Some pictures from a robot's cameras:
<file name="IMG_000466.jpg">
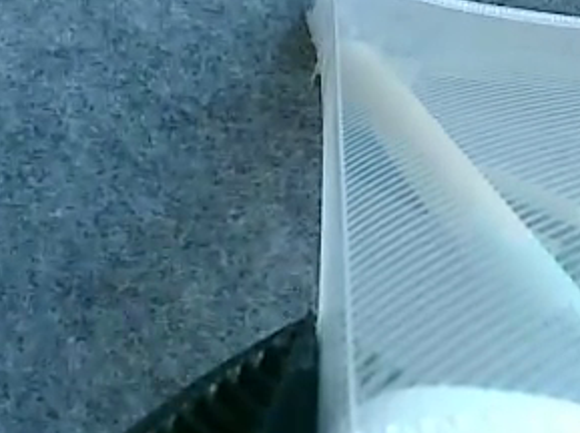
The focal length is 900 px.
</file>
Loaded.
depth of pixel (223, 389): 12 centimeters
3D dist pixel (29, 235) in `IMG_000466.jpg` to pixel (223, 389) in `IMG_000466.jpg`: 15 centimeters
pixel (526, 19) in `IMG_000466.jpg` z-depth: 27 centimeters
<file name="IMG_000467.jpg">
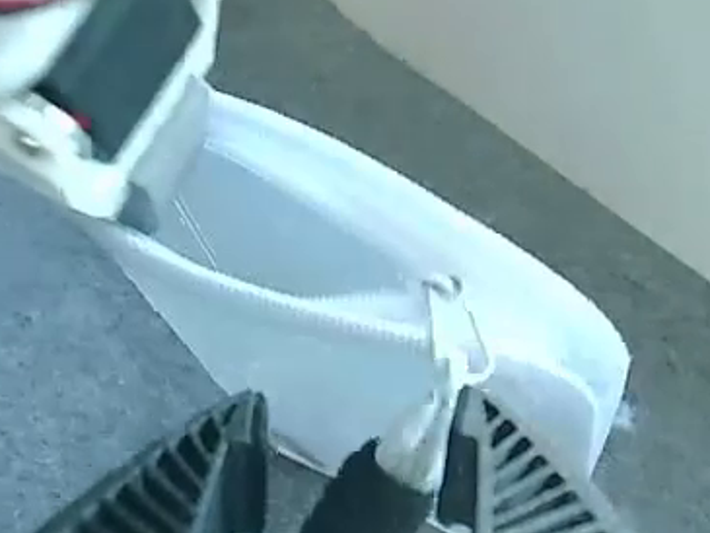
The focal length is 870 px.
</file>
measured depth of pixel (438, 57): 62 centimeters
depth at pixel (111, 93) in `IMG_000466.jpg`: 26 centimeters
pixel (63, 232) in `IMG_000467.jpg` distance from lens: 43 centimeters
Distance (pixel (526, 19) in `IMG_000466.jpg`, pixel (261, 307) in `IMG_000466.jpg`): 12 centimeters
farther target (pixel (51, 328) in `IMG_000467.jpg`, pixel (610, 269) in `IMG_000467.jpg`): pixel (610, 269) in `IMG_000467.jpg`
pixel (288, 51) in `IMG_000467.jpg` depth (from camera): 61 centimeters
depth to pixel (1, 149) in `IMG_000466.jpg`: 26 centimeters
